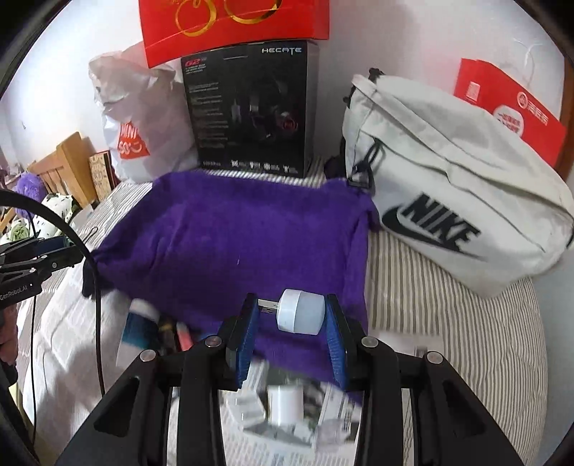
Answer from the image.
please estimate depth for pixel column 234, row 327

8 cm

Estimate depth: pixel column 420, row 196.

21 cm

How far off is pixel column 274, row 214 from pixel column 417, row 90?

25 cm

